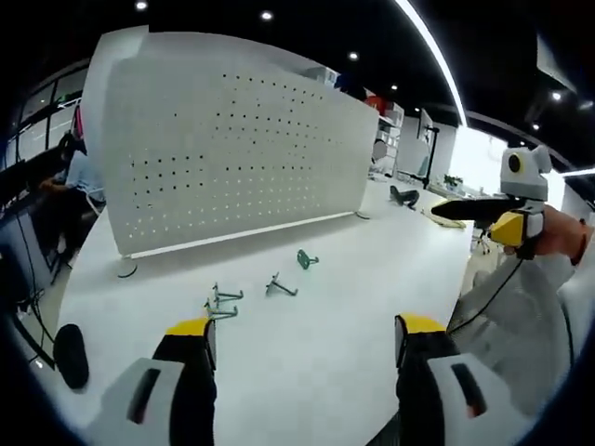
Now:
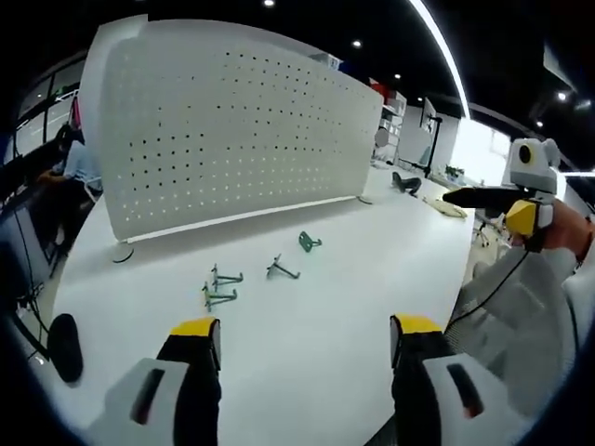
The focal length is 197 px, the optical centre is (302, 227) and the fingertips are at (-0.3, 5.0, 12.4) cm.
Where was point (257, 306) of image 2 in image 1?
[257, 322]
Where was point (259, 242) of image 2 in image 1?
[259, 260]
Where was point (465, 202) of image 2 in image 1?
[456, 214]
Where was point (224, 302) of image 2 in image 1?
[225, 318]
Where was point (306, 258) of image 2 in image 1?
[304, 276]
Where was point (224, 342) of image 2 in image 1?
[221, 347]
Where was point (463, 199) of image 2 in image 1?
[455, 211]
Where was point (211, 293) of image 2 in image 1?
[213, 309]
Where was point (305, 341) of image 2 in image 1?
[302, 355]
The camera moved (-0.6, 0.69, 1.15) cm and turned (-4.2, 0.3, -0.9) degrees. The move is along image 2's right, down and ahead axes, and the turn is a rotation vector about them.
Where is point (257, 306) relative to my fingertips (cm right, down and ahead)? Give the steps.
Same point in image 1: (257, 322)
Lens distortion: small
Corrected for the turn = (257, 322) rotated by (4.2, -0.3, 0.9) degrees = (256, 304)
Shift in y = 304 - 306 = -2 px, too small to triangulate
Depth ≈ 22.8 cm
Right of the camera ≈ -5.5 cm
Down from the camera ≈ 9.8 cm
From the fingertips = (right, down, depth) - fingertips = (-5.5, 9.8, 22.8) - (-0.3, 5.0, 12.4) = (-5.2, 4.8, 10.4) cm
Between the fingers? no
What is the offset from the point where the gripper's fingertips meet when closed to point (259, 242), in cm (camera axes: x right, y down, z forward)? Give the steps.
Same point in image 1: (259, 260)
Lens distortion: small
Corrected for the turn = (259, 260) rotated by (4.2, -0.3, 0.9) degrees = (258, 245)
Shift in y = 245 - 242 = 3 px, too small to triangulate
Depth ≈ 34.6 cm
Right of the camera = (x - centre x) · depth / focal length = (259 - 302) · 34.6 / 197 = -7.6 cm
Down from the camera = (y - centre y) · depth / focal length = (242 - 227) · 34.6 / 197 = 2.6 cm
From the fingertips = (right, down, depth) - fingertips = (-7.6, 2.6, 34.6) - (-0.3, 5.0, 12.4) = (-7.3, -2.4, 22.2) cm
Between the fingers? no
